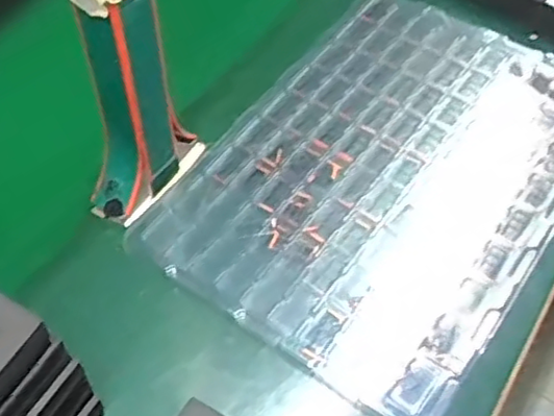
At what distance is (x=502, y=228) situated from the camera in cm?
62.7

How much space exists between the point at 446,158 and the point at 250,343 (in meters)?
0.269

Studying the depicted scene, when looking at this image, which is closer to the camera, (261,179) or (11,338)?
(11,338)

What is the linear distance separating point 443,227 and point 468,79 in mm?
199

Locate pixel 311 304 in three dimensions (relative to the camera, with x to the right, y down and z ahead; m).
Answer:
(0.029, 0.082, 0.570)

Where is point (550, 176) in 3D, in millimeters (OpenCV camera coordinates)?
(258, -28, 672)

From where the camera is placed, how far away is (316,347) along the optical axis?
54.8 centimetres

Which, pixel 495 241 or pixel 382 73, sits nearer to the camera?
pixel 495 241

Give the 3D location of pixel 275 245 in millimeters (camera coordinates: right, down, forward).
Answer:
(-2, 34, 609)

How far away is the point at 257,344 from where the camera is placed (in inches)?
21.66

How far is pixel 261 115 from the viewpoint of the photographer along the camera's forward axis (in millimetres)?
703

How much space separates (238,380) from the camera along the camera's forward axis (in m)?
0.539

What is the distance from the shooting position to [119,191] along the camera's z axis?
2.035 feet

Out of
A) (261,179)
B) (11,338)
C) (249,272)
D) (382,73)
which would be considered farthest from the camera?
(382,73)

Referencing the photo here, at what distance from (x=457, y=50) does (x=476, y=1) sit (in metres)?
0.092

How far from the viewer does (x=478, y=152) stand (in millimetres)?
681

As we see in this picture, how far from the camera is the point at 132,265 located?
585mm

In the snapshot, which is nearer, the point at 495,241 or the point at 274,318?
the point at 274,318

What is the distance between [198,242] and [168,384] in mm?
130

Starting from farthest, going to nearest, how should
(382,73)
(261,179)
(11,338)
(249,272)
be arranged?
(382,73), (261,179), (249,272), (11,338)

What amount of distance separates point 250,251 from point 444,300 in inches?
6.73

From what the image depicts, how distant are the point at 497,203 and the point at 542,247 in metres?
0.058

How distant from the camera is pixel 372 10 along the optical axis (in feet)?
2.685
